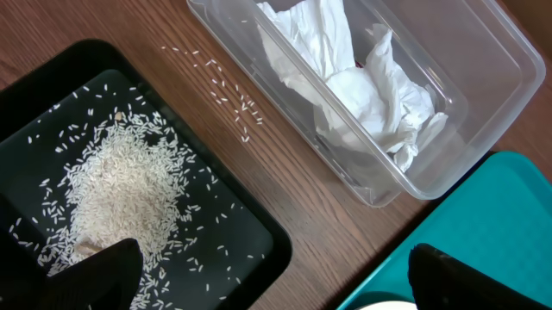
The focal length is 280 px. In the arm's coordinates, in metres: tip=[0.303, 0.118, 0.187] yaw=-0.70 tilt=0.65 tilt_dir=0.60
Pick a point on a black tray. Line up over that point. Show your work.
Black tray: pixel (90, 65)
Spot straight below the gripper: (237, 220)
Offset right in the picture ~ -0.151 m
Offset up in the picture ~ 0.153 m
Picture right, in the arm's axes = (cos(yaw), sin(yaw)) = (cos(-0.70), sin(-0.70)) = (0.765, -0.644)
Picture up, in the arm's axes = (-sin(yaw), cos(yaw)) = (0.644, 0.765)
Move = offset right * picture right + offset up * picture up = -0.151 * (0.765, -0.644) + 0.153 * (0.644, 0.765) = (-0.017, 0.214) m
Target = tip + move = (0.303, 0.118) + (-0.017, 0.214) = (0.286, 0.332) m
Distance to move = sqrt((-0.017)**2 + 0.214**2) = 0.215 m
Already lined up (within 0.02 m)? 0.215 >= 0.02, so no
